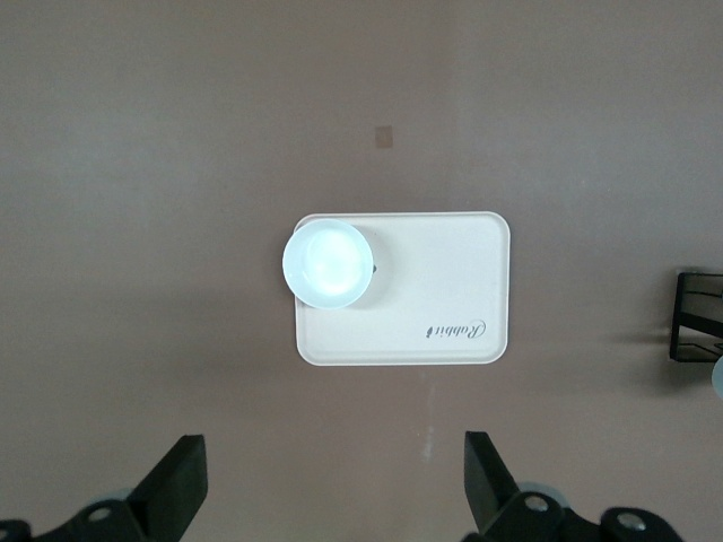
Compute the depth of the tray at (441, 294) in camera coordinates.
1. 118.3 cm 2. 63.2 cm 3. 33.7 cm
2. 63.2 cm
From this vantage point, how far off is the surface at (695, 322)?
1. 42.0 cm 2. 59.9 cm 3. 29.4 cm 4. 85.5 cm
2. 59.9 cm
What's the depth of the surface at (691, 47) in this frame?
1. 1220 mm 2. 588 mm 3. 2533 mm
2. 588 mm
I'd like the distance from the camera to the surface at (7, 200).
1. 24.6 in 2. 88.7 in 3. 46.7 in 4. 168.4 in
1. 24.6 in
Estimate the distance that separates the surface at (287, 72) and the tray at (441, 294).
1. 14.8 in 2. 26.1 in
1. 14.8 in
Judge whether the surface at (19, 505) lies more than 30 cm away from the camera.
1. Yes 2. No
1. Yes
